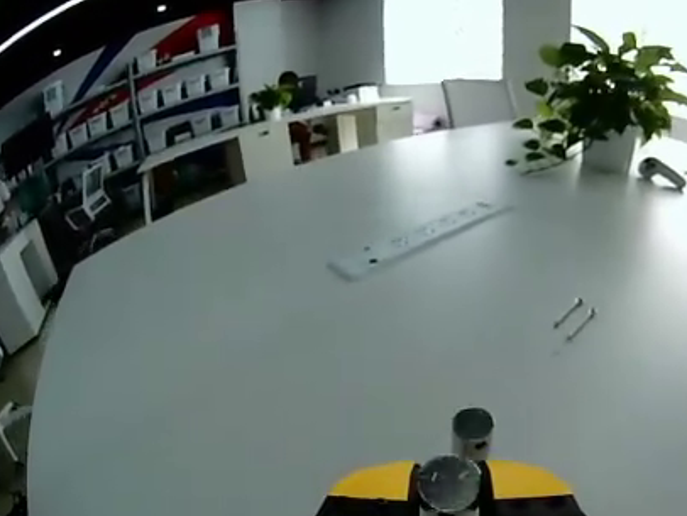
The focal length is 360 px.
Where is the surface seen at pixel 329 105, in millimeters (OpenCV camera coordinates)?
(-206, -1431, 3192)

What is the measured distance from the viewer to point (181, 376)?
0.301 meters

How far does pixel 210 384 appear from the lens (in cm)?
28.5

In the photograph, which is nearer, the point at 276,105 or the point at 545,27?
the point at 545,27

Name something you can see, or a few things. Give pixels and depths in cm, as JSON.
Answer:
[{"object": "potted plant", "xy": [604, 95], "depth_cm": 55.7}, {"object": "white power strip", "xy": [418, 236], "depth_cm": 45.3}]

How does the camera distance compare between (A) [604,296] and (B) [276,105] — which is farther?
(B) [276,105]

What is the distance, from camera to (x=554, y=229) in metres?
0.424

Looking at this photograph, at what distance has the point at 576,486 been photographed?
0.470 ft

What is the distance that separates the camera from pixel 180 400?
0.275m

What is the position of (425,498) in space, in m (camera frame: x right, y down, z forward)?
(0.020, 0.069, 0.084)

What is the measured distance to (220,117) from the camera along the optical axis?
14.070 ft

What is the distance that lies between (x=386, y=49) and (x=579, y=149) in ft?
11.655

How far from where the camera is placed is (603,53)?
553 mm

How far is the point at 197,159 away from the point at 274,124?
222.9 cm

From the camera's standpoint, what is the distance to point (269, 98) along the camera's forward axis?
279.2cm

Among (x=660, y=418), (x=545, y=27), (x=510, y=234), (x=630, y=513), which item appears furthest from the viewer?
(x=545, y=27)

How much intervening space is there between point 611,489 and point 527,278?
0.778 feet

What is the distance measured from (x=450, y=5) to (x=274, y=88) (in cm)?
178.4
